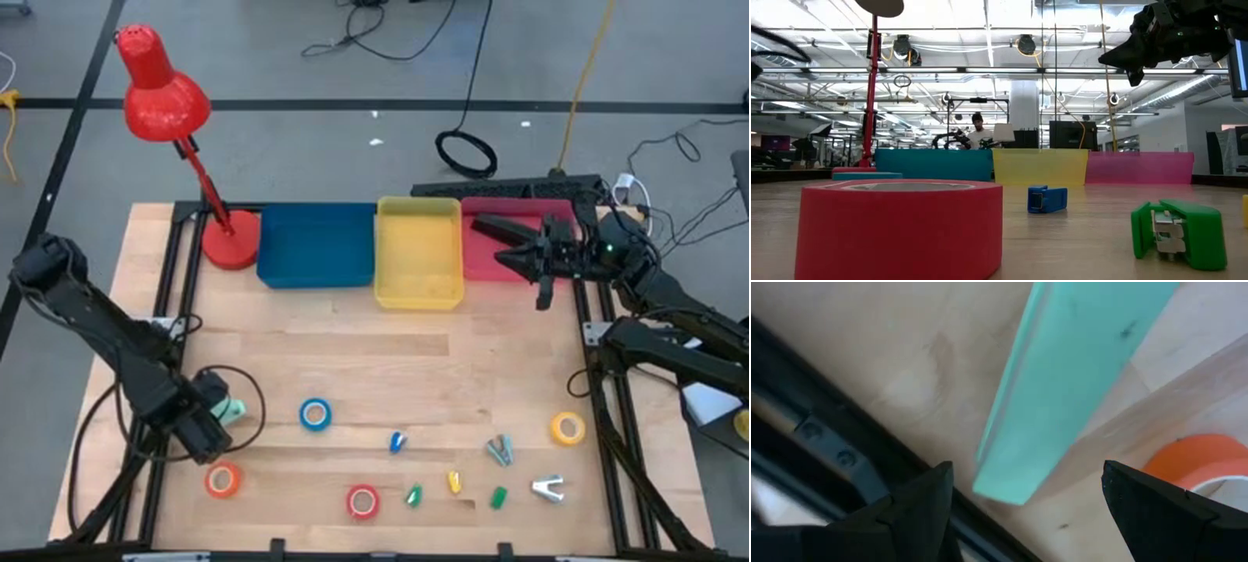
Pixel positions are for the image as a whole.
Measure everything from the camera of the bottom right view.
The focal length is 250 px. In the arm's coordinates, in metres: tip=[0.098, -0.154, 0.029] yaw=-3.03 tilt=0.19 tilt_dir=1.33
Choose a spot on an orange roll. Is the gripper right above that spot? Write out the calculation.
Orange roll: pixel (1201, 461)
Where the gripper would land: (1024, 468)
Gap right in the image ≈ 0.090 m
Gap up in the image ≈ -0.008 m (as if seen from straight overhead; perspective puts the point's pixel above the landing spot)
Image right, in the arm's axes = (cos(yaw), sin(yaw)) = (cos(-3.03), sin(-3.03)) = (-0.994, -0.111)
Image up, in the arm's axes = (-sin(yaw), cos(yaw)) = (0.111, -0.994)
Move = gap right · image right + gap up · image up = 0.090 · (-0.994, -0.111) + (-0.008) · (0.111, -0.994) = (-0.090, -0.002) m
Target = tip + move = (0.098, -0.154) + (-0.090, -0.002) = (0.008, -0.156) m
Length of the move = √((-0.090)² + (-0.002)²) = 0.090 m
Lined up (within 0.02 m)? 0.090 ≥ 0.02, so no
